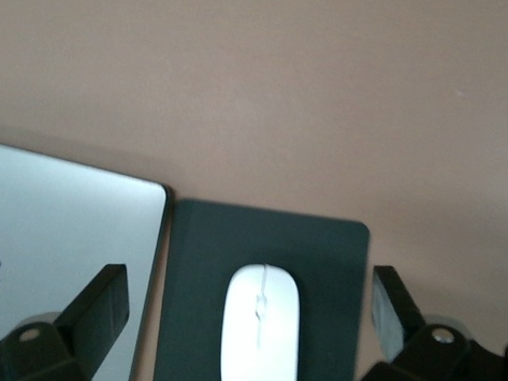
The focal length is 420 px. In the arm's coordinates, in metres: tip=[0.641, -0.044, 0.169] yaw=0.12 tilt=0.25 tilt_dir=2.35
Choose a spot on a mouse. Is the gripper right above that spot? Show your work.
Mouse: at (262, 321)
Where the gripper would land: (297, 230)
Error right in the picture ≈ -0.026 m
Error up in the picture ≈ -0.066 m
Picture right, in the arm's axes = (cos(yaw), sin(yaw)) = (cos(0.12), sin(0.12)) = (0.993, 0.120)
Picture up, in the arm's axes = (-sin(yaw), cos(yaw)) = (-0.120, 0.993)
Move = error right × picture right + error up × picture up = -0.026 × (0.993, 0.120) + (-0.066) × (-0.120, 0.993) = (-0.018, -0.069) m
Target = tip + move = (0.641, -0.044) + (-0.018, -0.069) = (0.623, -0.113) m
Distance to move = √((-0.018)² + (-0.069)²) = 0.071 m
Lined up (within 0.02 m)? 0.071 ≥ 0.02, so no
